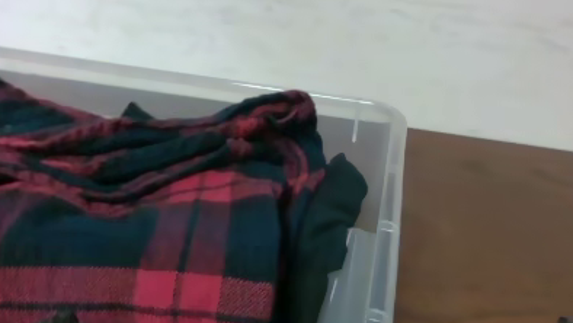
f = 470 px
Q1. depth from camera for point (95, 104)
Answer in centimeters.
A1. roughly 35.0 centimeters

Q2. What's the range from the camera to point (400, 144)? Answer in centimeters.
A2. roughly 26.0 centimeters

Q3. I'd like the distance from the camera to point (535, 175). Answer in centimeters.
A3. roughly 51.6 centimeters

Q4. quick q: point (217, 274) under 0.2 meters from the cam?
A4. yes

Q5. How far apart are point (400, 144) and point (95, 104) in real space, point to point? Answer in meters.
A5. roughly 0.222 meters

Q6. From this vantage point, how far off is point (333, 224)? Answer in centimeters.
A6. roughly 23.5 centimeters

